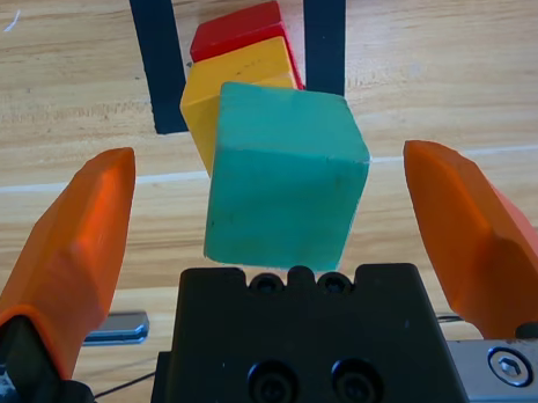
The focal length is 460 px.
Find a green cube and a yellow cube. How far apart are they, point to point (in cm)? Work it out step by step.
Green cube: at (290, 168), depth ≈ 11.4 cm
Yellow cube: at (262, 63), depth ≈ 16.1 cm
Offset across the image ≈ 3.4 cm
Depth offset = 16.1 - 11.4 = 4.7 cm
Total distance = √(offset across the image² + depth offset²) = √(3.4² + 4.7²) = 5.8 cm
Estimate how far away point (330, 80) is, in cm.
23.5
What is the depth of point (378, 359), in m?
0.064
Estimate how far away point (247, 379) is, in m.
0.061
